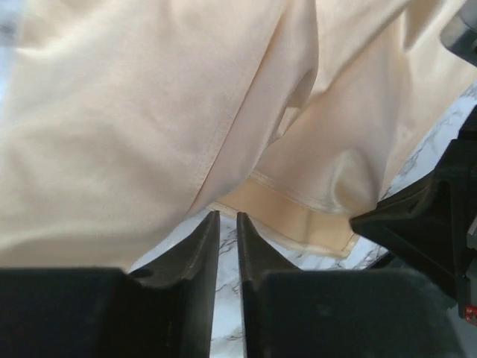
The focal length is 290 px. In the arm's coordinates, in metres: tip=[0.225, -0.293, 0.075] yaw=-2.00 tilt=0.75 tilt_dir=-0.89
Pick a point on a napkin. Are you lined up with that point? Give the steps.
Napkin: at (141, 127)
Going straight down, the gripper lands at: (202, 196)
Offset right in the picture ≈ -0.036 m
Offset up in the picture ≈ 0.046 m
Picture right, in the arm's axes = (cos(yaw), sin(yaw)) = (cos(-2.00), sin(-2.00)) = (-0.416, -0.909)
Picture up, in the arm's axes = (-sin(yaw), cos(yaw)) = (0.909, -0.416)
Move = offset right × picture right + offset up × picture up = -0.036 × (-0.416, -0.909) + 0.046 × (0.909, -0.416) = (0.057, 0.014) m
New position = tip + move = (0.225, -0.293) + (0.057, 0.014) = (0.282, -0.279) m
Length of the move = √(0.057² + 0.014²) = 0.059 m
Lined up (within 0.02 m)? 0.059 ≥ 0.02, so no
